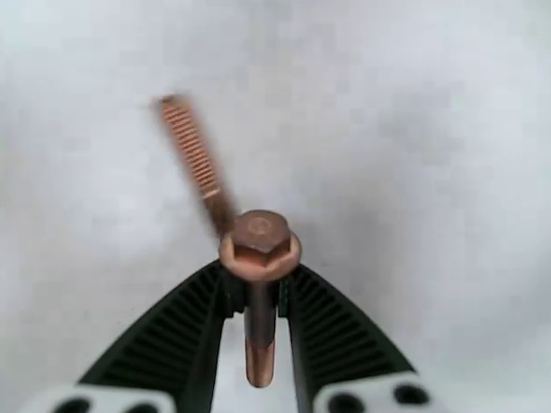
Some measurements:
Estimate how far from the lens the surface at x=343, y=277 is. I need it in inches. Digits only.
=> 6.4
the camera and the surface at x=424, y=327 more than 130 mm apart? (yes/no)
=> Yes
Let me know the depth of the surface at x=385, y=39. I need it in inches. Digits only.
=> 4.6
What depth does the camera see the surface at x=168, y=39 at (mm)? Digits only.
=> 112
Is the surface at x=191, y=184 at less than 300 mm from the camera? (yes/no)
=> Yes
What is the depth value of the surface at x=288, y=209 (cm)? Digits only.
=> 14.4
